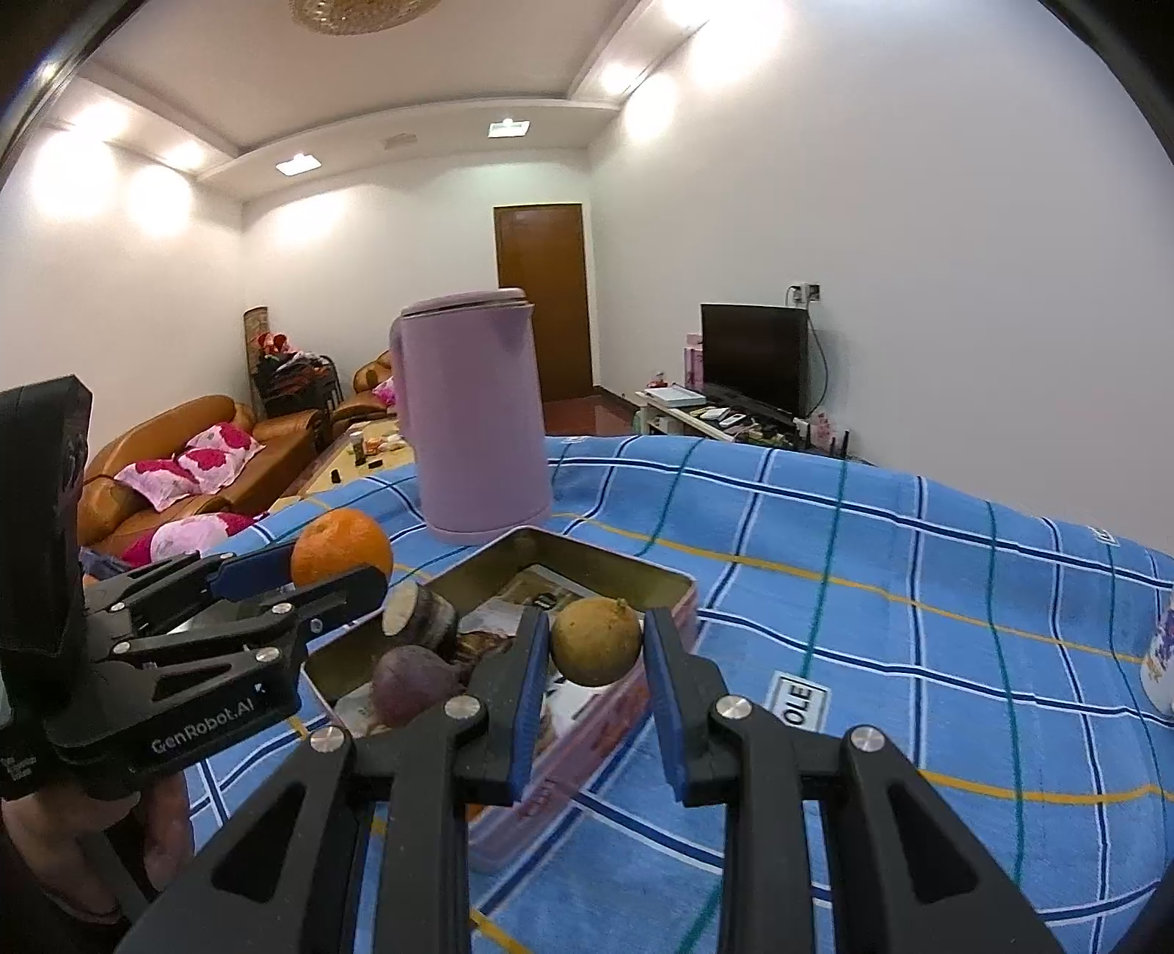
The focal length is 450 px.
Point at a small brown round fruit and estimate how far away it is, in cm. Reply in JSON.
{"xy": [596, 634], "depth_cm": 11.3}
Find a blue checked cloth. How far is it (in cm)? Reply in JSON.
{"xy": [960, 624], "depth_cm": 24.7}
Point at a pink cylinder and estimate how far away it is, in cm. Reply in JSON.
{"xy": [462, 352], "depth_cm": 35.3}
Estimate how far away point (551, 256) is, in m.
3.999
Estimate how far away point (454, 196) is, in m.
3.480
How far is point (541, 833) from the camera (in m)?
0.166
